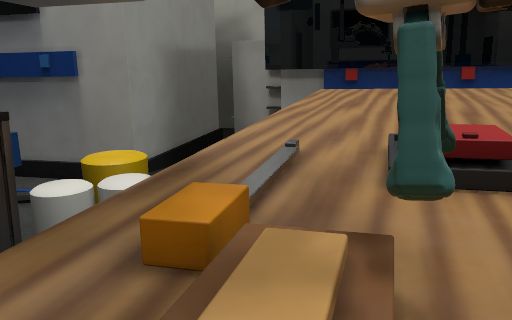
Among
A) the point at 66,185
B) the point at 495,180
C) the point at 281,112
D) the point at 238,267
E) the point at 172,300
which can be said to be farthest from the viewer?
the point at 66,185

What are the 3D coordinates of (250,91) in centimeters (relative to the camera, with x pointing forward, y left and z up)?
(578.1, 6.9, 86.1)

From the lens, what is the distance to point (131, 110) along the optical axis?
3.705 metres

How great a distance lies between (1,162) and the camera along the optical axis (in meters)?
0.769

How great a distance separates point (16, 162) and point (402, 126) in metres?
3.801

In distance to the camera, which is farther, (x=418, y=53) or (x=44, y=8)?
(x=44, y=8)

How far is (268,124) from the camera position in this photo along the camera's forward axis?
957 millimetres

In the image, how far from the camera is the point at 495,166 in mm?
510

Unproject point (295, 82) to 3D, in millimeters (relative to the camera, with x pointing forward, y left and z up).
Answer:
(3451, -296, 581)

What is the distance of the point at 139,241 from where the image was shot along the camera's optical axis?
352 mm

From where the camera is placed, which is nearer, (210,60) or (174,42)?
(174,42)

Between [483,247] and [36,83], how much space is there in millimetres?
4158

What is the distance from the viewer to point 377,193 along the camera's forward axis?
18.16 inches

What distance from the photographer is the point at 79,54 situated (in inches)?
146.55

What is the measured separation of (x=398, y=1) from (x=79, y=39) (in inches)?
154.15

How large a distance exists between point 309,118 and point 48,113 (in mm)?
3465

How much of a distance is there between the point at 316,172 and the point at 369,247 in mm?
307

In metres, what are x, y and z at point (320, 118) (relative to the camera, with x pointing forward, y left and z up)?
(1.032, -0.145, 0.093)

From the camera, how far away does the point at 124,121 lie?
12.280 feet

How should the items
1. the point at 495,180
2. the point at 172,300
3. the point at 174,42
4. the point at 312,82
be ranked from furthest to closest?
the point at 174,42
the point at 312,82
the point at 495,180
the point at 172,300

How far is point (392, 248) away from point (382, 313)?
0.067 meters

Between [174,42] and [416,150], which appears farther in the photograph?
[174,42]

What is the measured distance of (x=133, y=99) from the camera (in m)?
3.728
